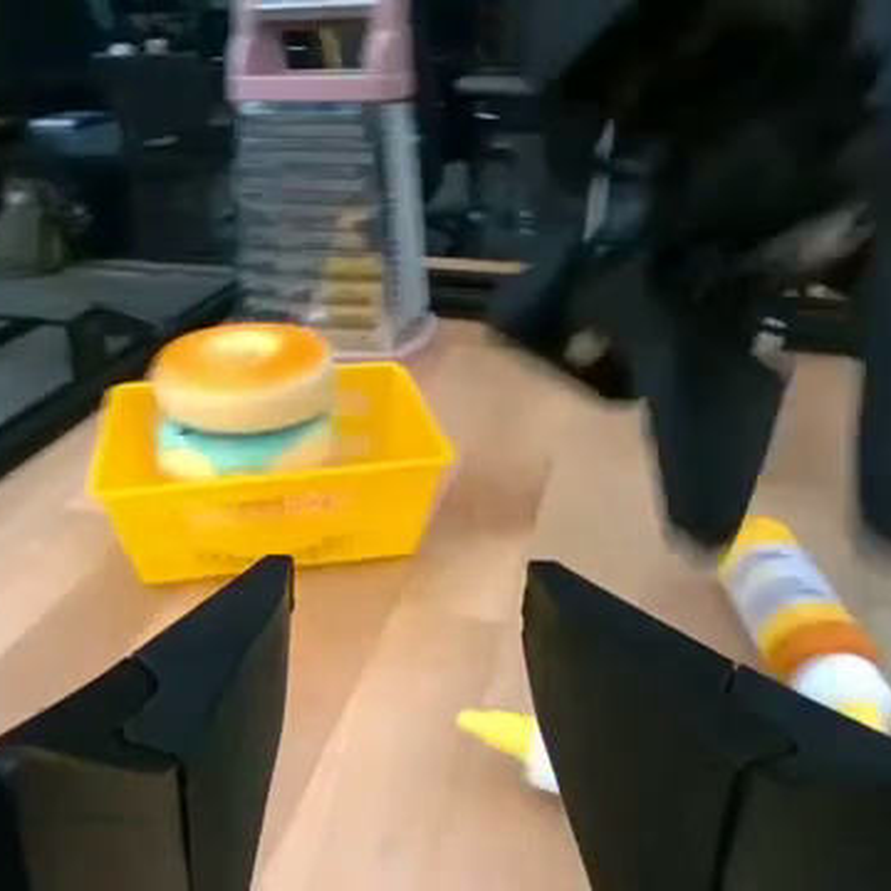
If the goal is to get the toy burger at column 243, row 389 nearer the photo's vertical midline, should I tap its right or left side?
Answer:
left
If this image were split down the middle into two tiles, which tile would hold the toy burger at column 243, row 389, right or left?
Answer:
left
